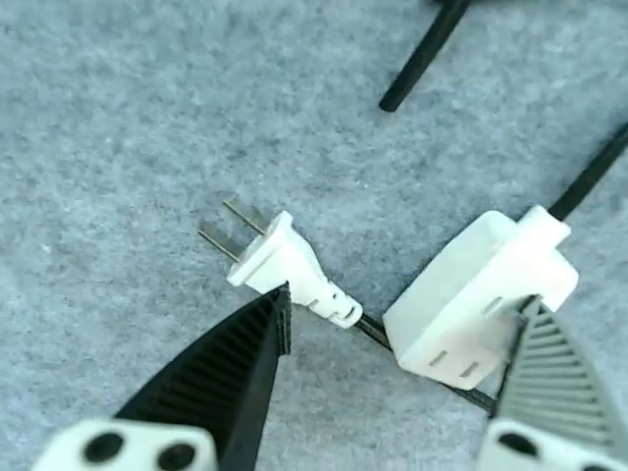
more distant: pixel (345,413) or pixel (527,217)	Pixel (345,413).
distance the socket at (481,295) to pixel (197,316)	3.6 inches.
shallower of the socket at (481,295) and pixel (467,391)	The socket at (481,295).
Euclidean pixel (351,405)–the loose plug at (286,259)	3.2 inches.
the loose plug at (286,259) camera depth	4.9 inches.
